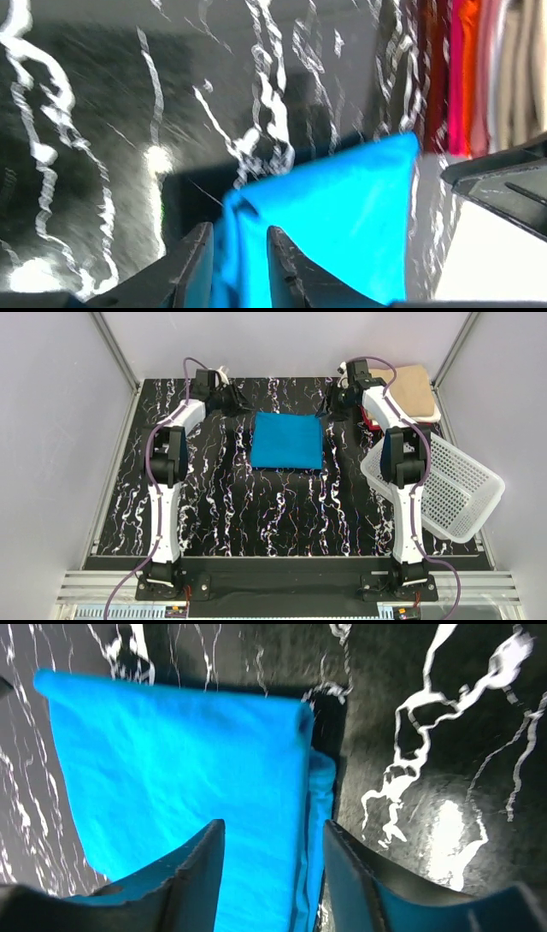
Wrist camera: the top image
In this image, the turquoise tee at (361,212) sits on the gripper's right.
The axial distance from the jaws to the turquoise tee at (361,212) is 8 cm.
